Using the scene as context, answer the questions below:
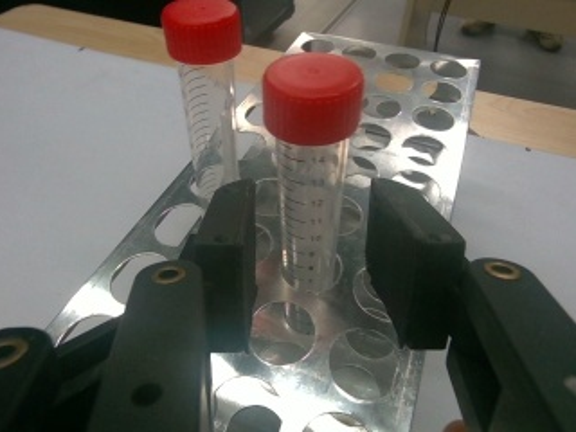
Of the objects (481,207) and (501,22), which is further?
(501,22)

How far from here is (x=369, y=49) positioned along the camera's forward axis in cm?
21.7

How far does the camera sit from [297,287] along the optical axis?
0.353ft

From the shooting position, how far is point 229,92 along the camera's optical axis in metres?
0.12

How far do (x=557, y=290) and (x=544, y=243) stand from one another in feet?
0.10

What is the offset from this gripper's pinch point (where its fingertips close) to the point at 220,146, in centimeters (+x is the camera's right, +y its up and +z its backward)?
(-3.0, 3.0, -1.9)

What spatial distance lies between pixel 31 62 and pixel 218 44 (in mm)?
354

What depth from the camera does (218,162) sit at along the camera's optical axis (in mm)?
135

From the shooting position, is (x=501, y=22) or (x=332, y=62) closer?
(x=332, y=62)

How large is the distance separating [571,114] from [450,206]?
0.29 metres

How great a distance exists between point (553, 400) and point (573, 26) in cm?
143.4

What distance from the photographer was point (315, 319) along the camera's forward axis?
10.9 cm

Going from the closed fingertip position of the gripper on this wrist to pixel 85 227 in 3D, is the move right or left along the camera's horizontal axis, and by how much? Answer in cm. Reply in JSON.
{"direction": "left", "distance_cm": 12.7}

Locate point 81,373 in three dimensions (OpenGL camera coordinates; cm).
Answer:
(-3.0, -2.3, -5.6)

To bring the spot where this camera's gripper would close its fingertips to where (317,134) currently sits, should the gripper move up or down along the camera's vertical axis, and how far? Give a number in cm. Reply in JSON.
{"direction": "up", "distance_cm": 2.2}

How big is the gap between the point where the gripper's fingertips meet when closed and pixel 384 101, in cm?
10.1

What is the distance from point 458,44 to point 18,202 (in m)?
2.03

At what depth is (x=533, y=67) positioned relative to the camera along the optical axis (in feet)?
5.54

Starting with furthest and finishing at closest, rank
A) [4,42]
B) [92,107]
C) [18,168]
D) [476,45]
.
[476,45], [4,42], [92,107], [18,168]

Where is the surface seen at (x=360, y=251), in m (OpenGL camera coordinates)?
(0.022, -0.011, -0.118)

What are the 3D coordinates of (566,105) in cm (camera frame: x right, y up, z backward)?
(106.2, 42.4, -149.5)

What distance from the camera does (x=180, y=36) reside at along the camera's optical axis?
101 millimetres

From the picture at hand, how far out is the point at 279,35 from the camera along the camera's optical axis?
1910 millimetres

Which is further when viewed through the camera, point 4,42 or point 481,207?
point 4,42

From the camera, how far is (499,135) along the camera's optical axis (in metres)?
0.32

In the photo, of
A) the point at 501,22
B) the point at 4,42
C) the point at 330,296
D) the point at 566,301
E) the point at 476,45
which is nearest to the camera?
the point at 330,296

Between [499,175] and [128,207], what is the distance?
239mm
